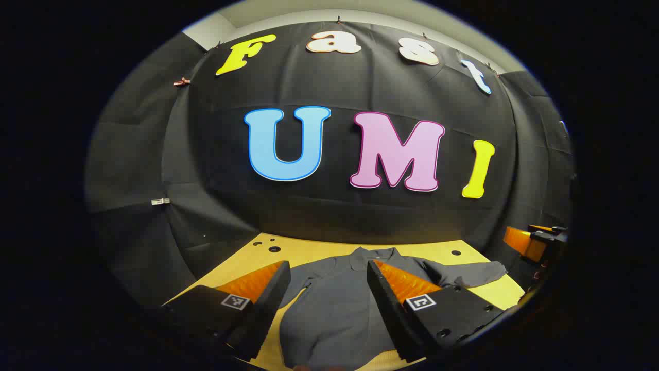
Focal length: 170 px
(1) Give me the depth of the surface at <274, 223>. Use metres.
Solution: Depth: 0.722 m.
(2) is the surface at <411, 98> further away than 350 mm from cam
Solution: Yes.
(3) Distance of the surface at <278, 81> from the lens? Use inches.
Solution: Close to 19.6 in.
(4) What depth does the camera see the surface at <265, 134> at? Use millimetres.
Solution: The camera is 568 mm from the surface at <265, 134>.
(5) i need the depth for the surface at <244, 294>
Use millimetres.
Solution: I'd estimate 81 mm.
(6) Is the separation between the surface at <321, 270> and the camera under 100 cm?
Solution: Yes.
